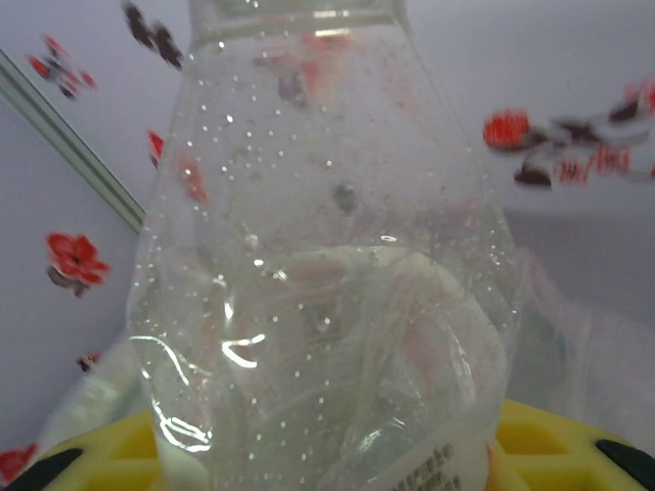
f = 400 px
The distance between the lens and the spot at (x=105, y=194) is 659 millimetres.
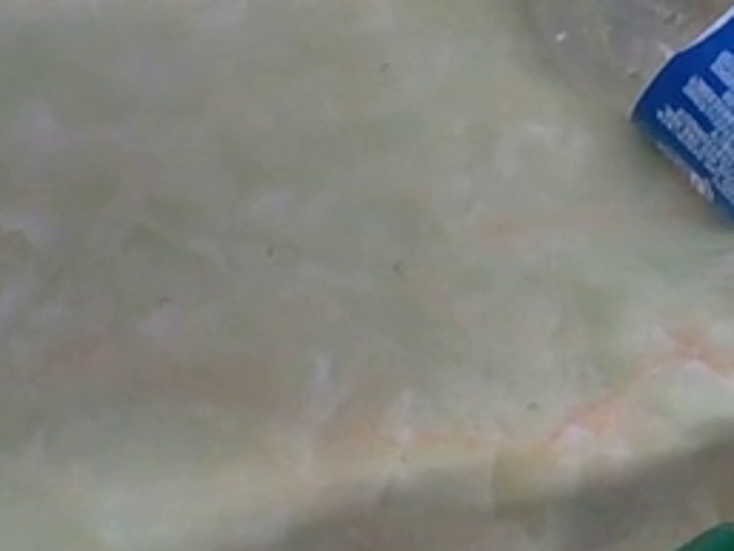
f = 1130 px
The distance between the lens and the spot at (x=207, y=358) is 237 millimetres.
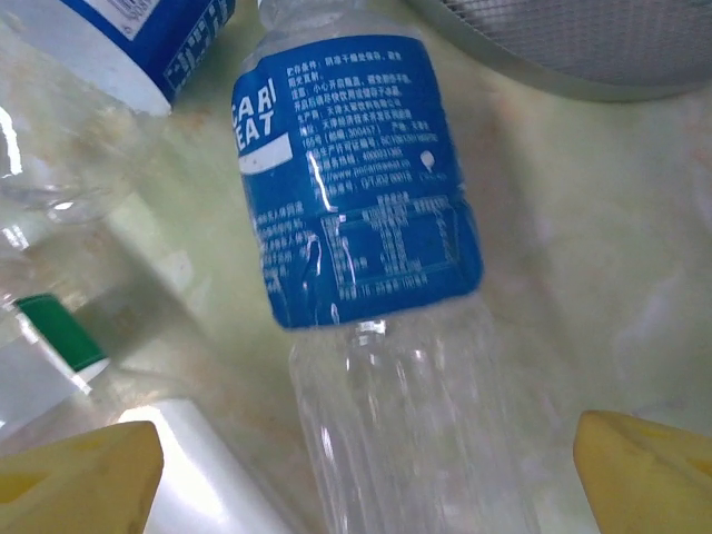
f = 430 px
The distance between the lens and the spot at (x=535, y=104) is 166 millimetres.
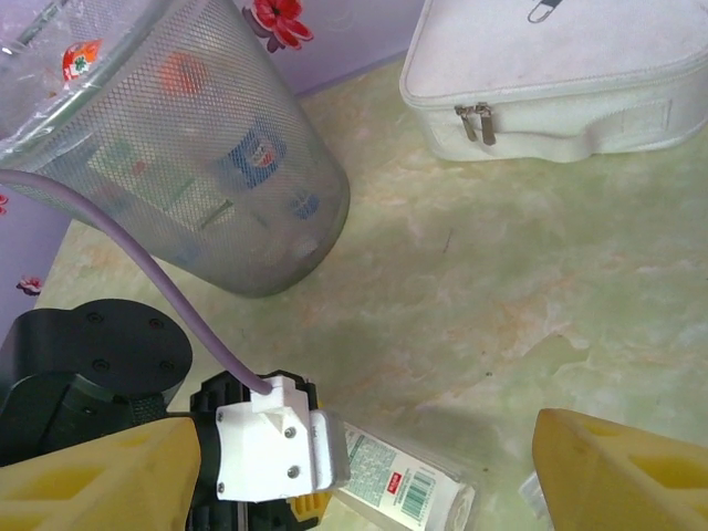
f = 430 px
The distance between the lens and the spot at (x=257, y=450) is 232 millimetres.
